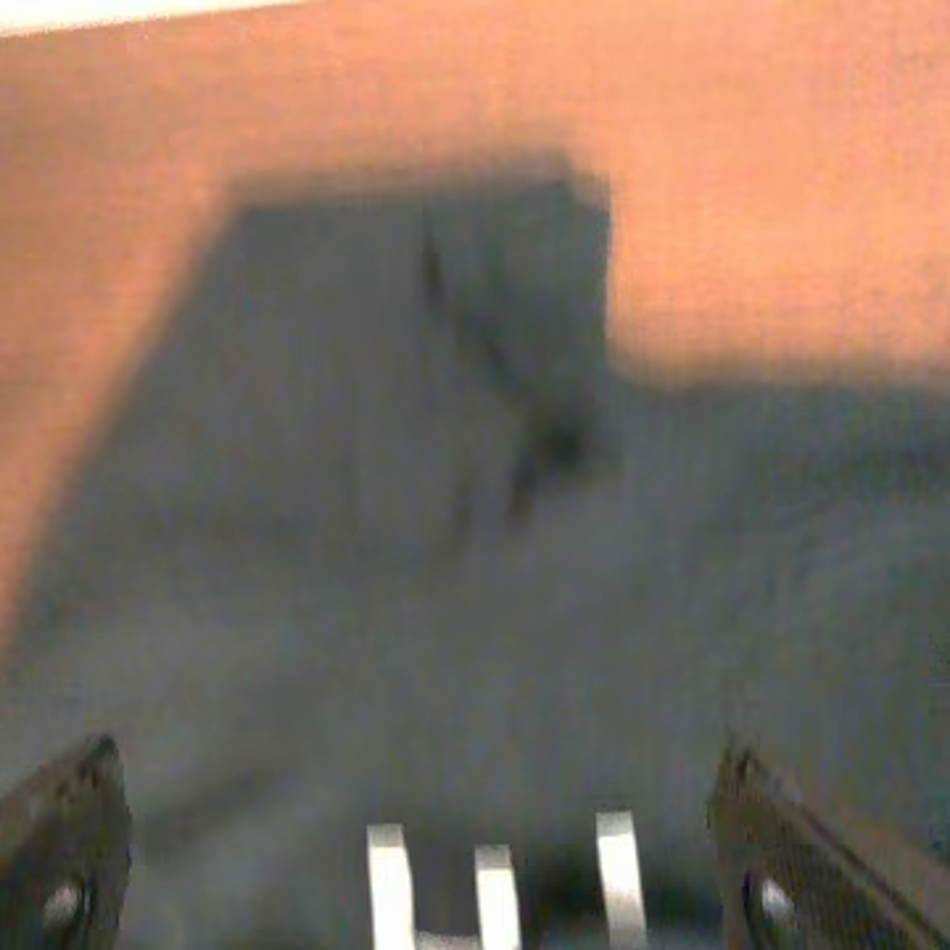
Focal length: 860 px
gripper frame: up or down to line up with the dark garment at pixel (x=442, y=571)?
Down
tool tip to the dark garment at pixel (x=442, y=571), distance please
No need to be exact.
Roughly 8 inches
